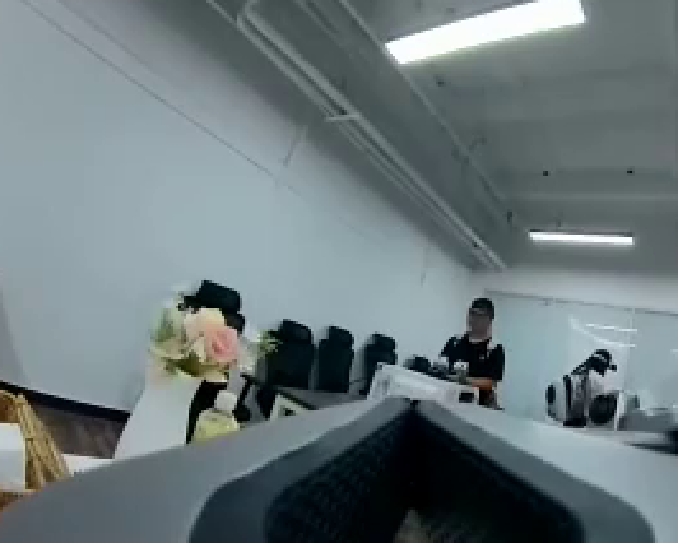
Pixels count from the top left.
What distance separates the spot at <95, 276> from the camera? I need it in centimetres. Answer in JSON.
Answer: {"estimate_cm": 236.2}
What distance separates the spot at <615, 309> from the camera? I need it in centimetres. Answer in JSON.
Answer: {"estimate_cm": 427.4}
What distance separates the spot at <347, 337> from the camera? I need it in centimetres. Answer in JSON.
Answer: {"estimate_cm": 388.7}
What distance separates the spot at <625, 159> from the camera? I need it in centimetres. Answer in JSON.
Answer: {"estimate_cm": 341.1}
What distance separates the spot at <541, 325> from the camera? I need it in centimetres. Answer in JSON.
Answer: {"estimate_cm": 490.8}
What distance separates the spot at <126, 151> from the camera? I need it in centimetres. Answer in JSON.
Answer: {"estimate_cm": 237.2}
